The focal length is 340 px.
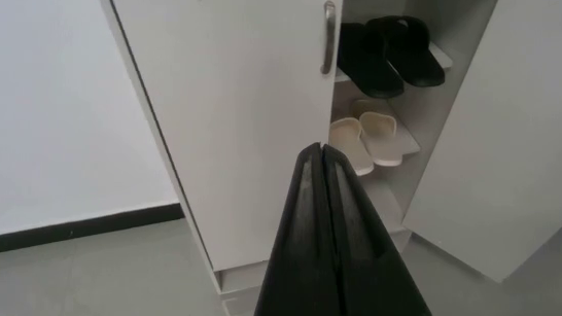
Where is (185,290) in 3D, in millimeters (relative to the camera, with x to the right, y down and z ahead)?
(-247, 344, 877)

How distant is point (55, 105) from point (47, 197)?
291 mm

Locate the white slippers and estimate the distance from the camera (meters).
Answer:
(372, 143), 0.718 meters

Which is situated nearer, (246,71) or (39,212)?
(246,71)

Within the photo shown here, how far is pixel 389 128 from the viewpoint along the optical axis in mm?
744

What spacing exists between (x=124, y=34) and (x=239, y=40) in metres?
0.119

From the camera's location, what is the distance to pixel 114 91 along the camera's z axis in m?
0.713

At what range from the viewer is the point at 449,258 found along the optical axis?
3.032ft

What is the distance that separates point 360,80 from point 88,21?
0.487 meters

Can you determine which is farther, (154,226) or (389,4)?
(154,226)

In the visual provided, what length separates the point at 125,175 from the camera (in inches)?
34.38

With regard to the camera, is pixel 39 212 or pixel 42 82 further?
pixel 39 212

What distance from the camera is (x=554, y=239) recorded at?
952 mm

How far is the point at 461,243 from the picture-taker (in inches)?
28.42

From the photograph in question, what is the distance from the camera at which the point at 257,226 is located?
67.3cm

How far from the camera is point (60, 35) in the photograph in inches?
24.57

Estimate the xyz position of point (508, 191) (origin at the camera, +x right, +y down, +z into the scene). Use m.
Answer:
(0.398, 0.059, 0.576)

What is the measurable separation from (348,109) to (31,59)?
64.0 centimetres
